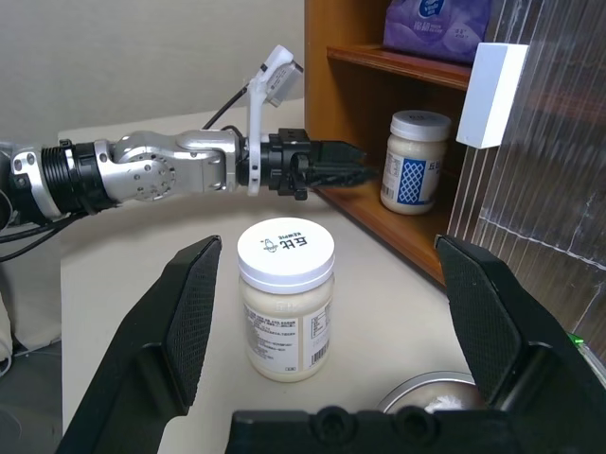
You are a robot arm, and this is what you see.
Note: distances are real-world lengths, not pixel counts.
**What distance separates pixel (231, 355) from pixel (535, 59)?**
approx. 23.9 cm

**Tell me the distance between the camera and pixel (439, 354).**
approx. 23.8 cm

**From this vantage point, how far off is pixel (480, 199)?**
approx. 23.1 cm

